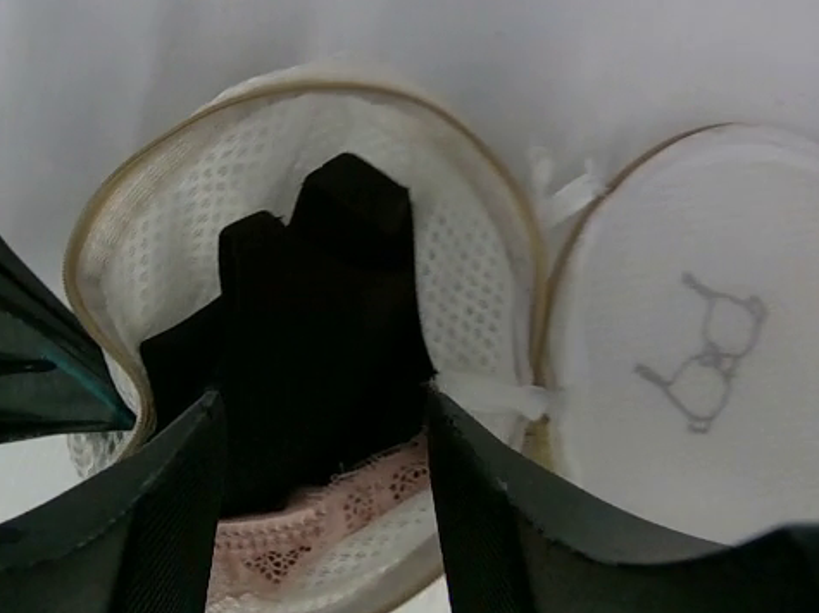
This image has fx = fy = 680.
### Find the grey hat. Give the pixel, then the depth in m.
Can't see any grey hat.

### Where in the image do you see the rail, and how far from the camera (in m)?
Not in frame.

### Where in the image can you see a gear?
No gear in view.

